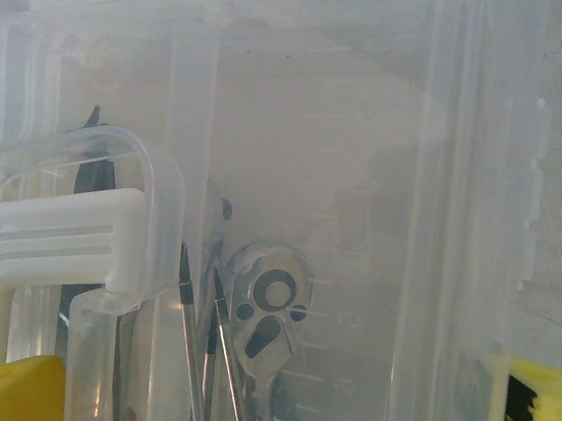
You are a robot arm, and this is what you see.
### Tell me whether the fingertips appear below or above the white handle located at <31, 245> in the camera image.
below

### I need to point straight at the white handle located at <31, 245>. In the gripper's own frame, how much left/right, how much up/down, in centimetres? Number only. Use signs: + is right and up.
[-5.4, 2.8]

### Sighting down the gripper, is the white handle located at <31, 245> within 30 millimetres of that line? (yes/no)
no

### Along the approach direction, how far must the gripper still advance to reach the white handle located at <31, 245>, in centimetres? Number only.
1.1

